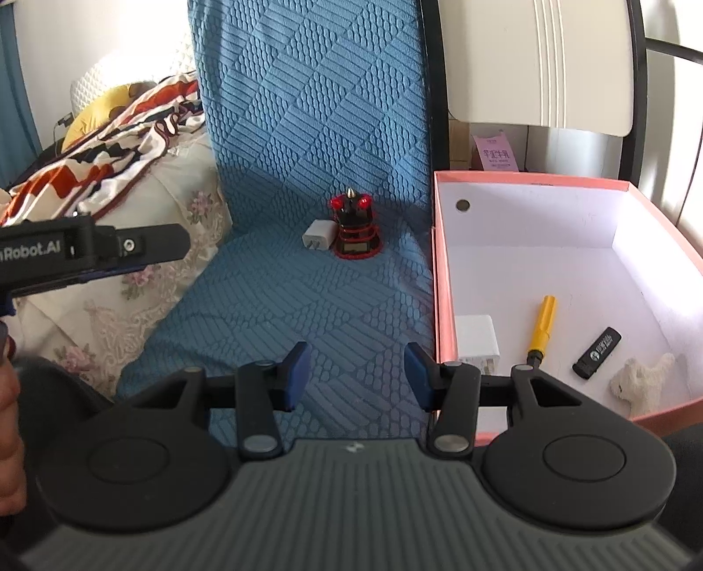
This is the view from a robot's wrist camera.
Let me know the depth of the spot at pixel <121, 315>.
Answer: approx. 342 mm
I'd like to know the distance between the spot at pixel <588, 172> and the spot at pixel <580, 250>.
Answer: approx. 529 mm
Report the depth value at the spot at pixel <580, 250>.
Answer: approx. 414 mm
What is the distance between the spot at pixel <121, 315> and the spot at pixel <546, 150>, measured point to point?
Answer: approx. 1409 mm
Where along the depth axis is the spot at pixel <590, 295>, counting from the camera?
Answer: approx. 345 mm
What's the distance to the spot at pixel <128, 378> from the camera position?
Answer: approx. 320 mm
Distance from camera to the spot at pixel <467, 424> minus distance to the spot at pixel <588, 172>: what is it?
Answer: approx. -676 mm
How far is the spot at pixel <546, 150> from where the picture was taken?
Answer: approx. 1082 mm
